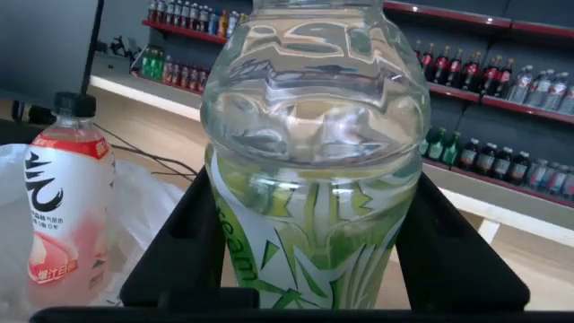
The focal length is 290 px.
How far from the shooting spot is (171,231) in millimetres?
84

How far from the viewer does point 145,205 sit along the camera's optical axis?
341mm

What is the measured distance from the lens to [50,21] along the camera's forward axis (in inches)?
21.95

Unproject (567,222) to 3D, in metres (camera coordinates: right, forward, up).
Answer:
(0.354, 0.363, -0.075)

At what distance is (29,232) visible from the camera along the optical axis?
29.8 cm

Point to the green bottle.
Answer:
(313, 179)

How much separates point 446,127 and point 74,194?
196.4cm

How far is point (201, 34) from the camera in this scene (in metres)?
1.915

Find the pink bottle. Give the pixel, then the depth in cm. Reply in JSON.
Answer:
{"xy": [66, 215], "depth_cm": 25.8}

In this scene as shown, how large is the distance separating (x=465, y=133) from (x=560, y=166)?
49.4cm

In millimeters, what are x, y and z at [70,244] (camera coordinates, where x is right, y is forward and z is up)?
(-200, 271, -77)

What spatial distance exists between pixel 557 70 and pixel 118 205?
2097 millimetres

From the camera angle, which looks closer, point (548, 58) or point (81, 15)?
point (81, 15)

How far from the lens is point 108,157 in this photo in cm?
27.4

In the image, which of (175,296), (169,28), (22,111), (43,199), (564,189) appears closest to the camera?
(175,296)

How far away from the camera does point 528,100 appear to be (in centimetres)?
153.3

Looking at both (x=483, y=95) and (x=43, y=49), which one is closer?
(x=43, y=49)

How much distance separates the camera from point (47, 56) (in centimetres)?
56.5

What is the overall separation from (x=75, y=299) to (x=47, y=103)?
1.506 ft
